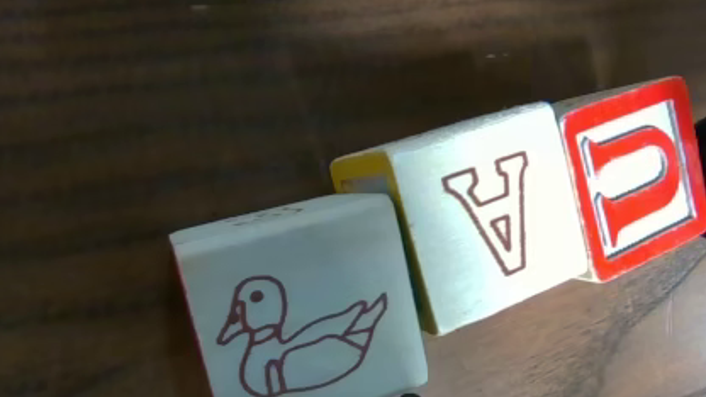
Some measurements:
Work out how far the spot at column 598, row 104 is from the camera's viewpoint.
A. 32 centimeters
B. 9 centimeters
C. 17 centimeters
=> B
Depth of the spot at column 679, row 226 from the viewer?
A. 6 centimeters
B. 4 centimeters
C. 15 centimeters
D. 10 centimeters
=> D
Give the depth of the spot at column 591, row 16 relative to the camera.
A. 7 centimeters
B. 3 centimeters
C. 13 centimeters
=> C
